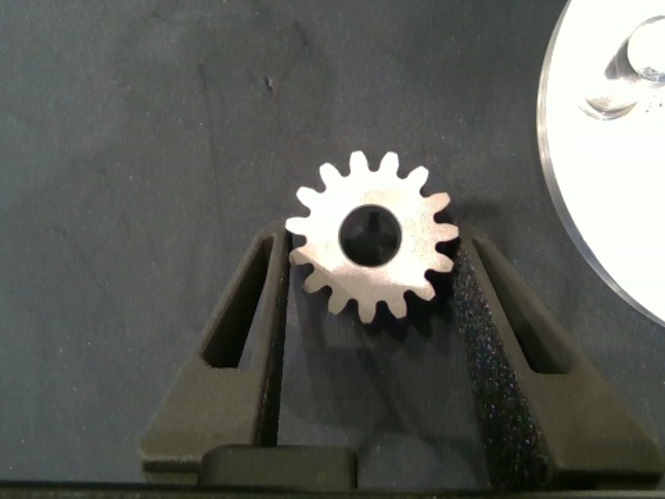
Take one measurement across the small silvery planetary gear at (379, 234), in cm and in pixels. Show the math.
True size ≈ 4.0 cm
Opposite edges: (294, 249), (448, 223)
Size in the image = √((448 - 294)² + (249 - 223)²) = 156 px
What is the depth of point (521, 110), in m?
0.130
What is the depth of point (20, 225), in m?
0.144
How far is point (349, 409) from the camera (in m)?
0.136
